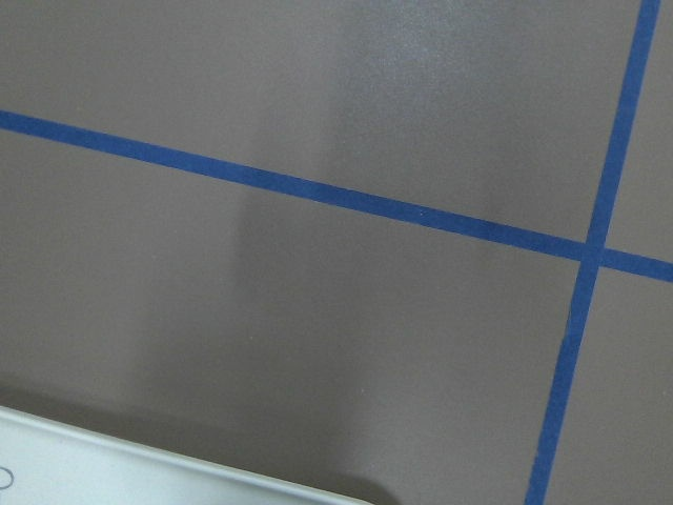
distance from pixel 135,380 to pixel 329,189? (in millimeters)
148 mm.
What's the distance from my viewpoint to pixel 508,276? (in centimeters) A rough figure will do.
26 cm.
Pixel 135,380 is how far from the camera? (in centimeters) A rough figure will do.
26 cm.
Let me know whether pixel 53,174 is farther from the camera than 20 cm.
Yes.
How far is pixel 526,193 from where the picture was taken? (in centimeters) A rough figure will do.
26 cm.
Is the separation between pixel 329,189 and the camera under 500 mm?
Yes.
